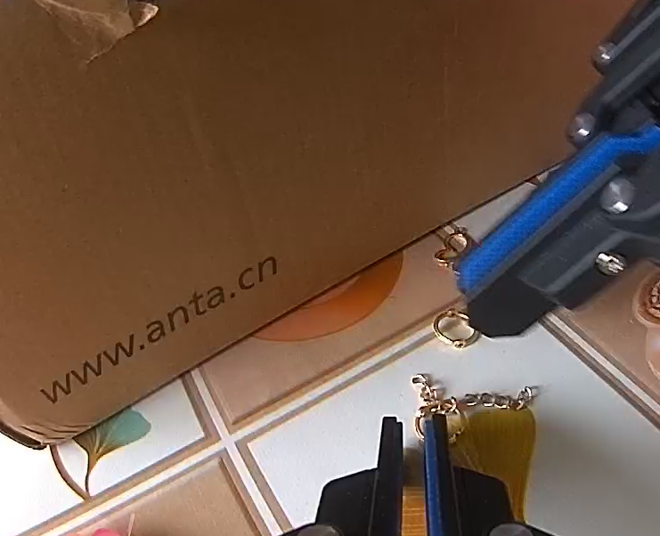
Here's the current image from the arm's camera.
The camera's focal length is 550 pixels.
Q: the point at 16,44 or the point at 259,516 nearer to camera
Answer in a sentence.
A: Of the point at 16,44 and the point at 259,516, the lower depth value goes to the point at 16,44.
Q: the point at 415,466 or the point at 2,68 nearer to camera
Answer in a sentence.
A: Of the point at 415,466 and the point at 2,68, the lower depth value goes to the point at 2,68.
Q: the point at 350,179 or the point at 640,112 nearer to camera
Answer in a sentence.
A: Of the point at 350,179 and the point at 640,112, the lower depth value goes to the point at 640,112.
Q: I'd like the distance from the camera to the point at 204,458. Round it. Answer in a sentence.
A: Seen from the camera, the point at 204,458 lies at a depth of 5 inches.
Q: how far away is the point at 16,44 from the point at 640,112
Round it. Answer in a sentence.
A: Measured in 3D, the distance from the point at 640,112 to the point at 16,44 is 5 inches.
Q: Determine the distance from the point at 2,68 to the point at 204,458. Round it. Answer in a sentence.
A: The straight-line distance between the point at 2,68 and the point at 204,458 is 4 inches.
